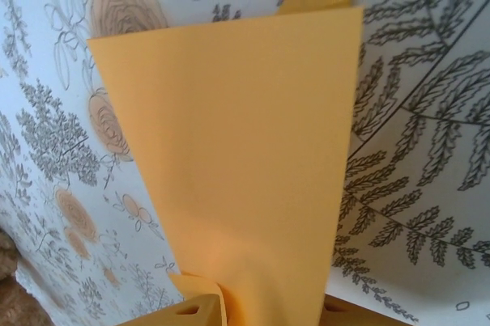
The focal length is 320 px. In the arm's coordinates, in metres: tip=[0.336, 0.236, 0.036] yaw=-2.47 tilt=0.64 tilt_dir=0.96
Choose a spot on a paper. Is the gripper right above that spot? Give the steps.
Paper: pixel (243, 163)
Spot straight below the gripper: (263, 308)
Offset right in the picture ~ -0.014 m
Offset up in the picture ~ 0.039 m
Picture right, in the arm's axes = (cos(yaw), sin(yaw)) = (cos(-2.47), sin(-2.47)) = (-0.783, -0.622)
Picture up, in the arm's axes = (-sin(yaw), cos(yaw)) = (0.622, -0.783)
Move = offset right * picture right + offset up * picture up = -0.014 * (-0.783, -0.622) + 0.039 * (0.622, -0.783) = (0.035, -0.022) m
Target = tip + move = (0.336, 0.236) + (0.035, -0.022) = (0.371, 0.214) m
Distance to move = sqrt(0.035**2 + (-0.022)**2) = 0.041 m
Lined up (within 0.02 m)? 0.041 >= 0.02, so no
